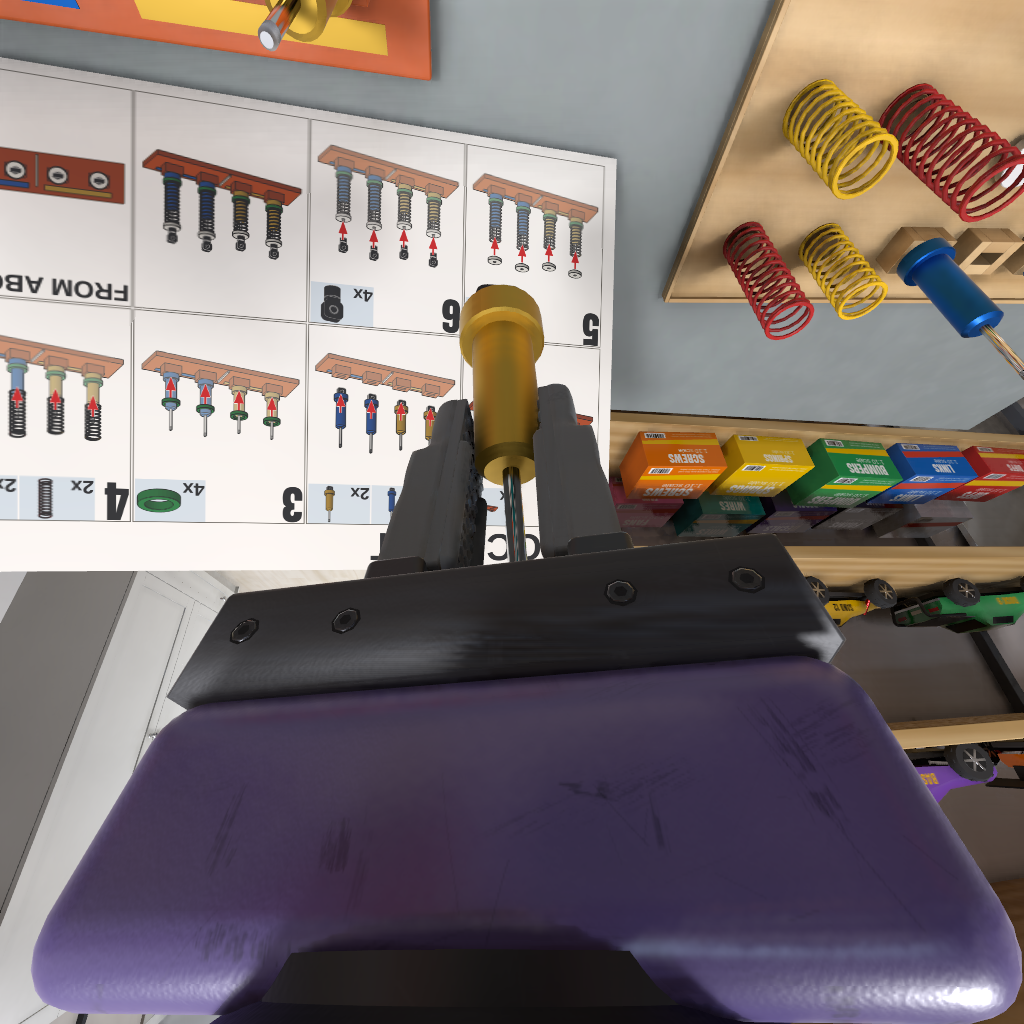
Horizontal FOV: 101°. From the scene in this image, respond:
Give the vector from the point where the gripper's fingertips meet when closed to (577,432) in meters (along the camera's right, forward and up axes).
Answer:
(0.019, -0.037, -0.009)

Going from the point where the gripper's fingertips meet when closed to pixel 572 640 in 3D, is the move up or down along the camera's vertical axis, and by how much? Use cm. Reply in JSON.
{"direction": "down", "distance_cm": 4.8}

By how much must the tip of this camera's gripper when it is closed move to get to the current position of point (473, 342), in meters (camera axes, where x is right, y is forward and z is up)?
(-0.014, 0.011, 0.035)

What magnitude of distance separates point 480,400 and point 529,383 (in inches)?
0.72

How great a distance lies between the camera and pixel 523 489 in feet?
0.978

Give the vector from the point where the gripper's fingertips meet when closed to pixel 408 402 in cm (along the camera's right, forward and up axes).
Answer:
(-7.0, 13.3, 4.4)

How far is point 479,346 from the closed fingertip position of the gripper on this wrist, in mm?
33

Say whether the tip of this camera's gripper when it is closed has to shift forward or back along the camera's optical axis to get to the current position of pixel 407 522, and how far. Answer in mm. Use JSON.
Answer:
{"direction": "back", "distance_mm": 53}

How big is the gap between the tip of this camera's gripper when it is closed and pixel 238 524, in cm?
21.4

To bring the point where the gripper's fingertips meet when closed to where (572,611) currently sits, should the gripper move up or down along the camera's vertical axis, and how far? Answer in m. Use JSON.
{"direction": "down", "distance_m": 0.045}

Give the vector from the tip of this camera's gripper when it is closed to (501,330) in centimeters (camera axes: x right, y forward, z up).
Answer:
(-0.3, 0.3, 3.6)

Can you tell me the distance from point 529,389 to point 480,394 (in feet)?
0.056

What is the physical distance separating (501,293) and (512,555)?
0.330 feet

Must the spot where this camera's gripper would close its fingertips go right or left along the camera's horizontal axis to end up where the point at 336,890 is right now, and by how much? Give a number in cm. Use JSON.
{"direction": "left", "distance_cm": 1.6}

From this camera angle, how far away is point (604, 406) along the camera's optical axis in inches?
12.08

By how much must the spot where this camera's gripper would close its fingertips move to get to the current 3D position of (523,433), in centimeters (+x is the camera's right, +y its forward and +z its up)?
(0.5, -1.9, -0.6)

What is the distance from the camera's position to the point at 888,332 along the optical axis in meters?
0.466

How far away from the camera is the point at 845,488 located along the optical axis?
1.096 metres

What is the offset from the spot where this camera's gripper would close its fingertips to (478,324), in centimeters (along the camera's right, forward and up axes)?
(-1.2, 0.6, 4.0)

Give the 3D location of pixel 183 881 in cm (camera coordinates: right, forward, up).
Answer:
(-3.4, 4.4, -3.9)
